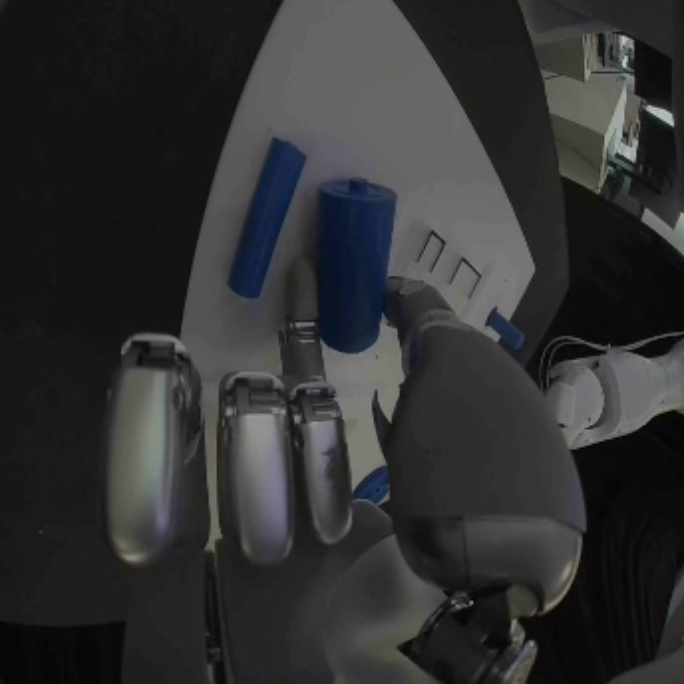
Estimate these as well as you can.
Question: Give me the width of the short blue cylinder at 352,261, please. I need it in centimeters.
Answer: 3.0

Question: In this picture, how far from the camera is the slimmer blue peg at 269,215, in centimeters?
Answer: 9.1

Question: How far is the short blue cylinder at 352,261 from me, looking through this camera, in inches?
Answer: 4.2

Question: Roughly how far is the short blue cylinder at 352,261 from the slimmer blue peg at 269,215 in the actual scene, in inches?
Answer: 1.4

